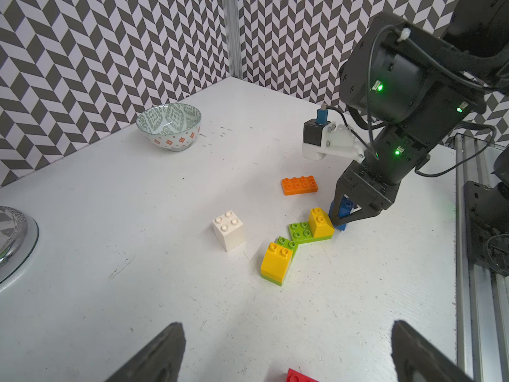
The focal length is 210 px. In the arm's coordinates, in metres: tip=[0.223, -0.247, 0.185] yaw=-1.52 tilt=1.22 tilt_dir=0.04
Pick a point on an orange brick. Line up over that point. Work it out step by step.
Orange brick: pixel (303, 185)
Going straight down, the gripper lands at: (268, 375)
Gap right in the picture ≈ 0.059 m
Gap up in the picture ≈ 0.252 m
Picture right, in the arm's axes = (cos(yaw), sin(yaw)) = (cos(-1.52), sin(-1.52)) = (0.051, -0.999)
Picture up, in the arm's axes = (-sin(yaw), cos(yaw)) = (0.999, 0.051)
Move = gap right · picture right + gap up · picture up = 0.059 · (0.051, -0.999) + 0.252 · (0.999, 0.051) = (0.255, -0.046) m
Goal = tip + move = (0.223, -0.247) + (0.255, -0.046) = (0.478, -0.293) m
Length of the move = √(0.255² + (-0.046)²) = 0.259 m
Lined up to begin with (within 0.02 m)? 0.259 ≥ 0.02, so no
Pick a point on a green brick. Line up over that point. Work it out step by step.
Green brick: pixel (301, 236)
Going straight down, the gripper lands at: (268, 375)
Gap right in the picture ≈ 0.047 m
Gap up in the picture ≈ 0.154 m
Picture right, in the arm's axes = (cos(yaw), sin(yaw)) = (cos(-1.52), sin(-1.52)) = (0.051, -0.999)
Picture up, in the arm's axes = (-sin(yaw), cos(yaw)) = (0.999, 0.051)
Move = gap right · picture right + gap up · picture up = 0.047 · (0.051, -0.999) + 0.154 · (0.999, 0.051) = (0.156, -0.039) m
Goal = tip + move = (0.223, -0.247) + (0.156, -0.039) = (0.379, -0.286) m
Length of the move = √(0.156² + (-0.039)²) = 0.161 m
Lined up to begin with (within 0.02 m)? 0.161 ≥ 0.02, so no
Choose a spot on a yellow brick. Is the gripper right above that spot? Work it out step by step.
Yellow brick: pixel (320, 226)
Going straight down, the gripper lands at: (268, 375)
Gap right in the picture ≈ 0.072 m
Gap up in the picture ≈ 0.160 m
Picture right, in the arm's axes = (cos(yaw), sin(yaw)) = (cos(-1.52), sin(-1.52)) = (0.051, -0.999)
Picture up, in the arm's axes = (-sin(yaw), cos(yaw)) = (0.999, 0.051)
Move = gap right · picture right + gap up · picture up = 0.072 · (0.051, -0.999) + 0.160 · (0.999, 0.051) = (0.164, -0.064) m
Goal = tip + move = (0.223, -0.247) + (0.164, -0.064) = (0.387, -0.311) m
Length of the move = √(0.164² + (-0.064)²) = 0.176 m
Lined up (within 0.02 m)? 0.176 ≥ 0.02, so no
